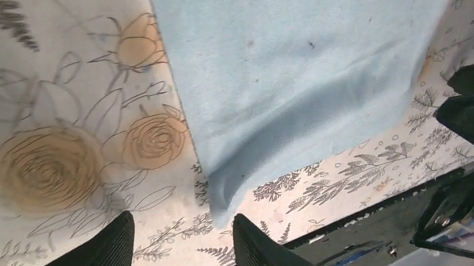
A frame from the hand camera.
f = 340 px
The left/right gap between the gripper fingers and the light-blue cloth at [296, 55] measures 5 cm right.
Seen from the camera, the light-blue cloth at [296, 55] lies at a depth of 14 cm.
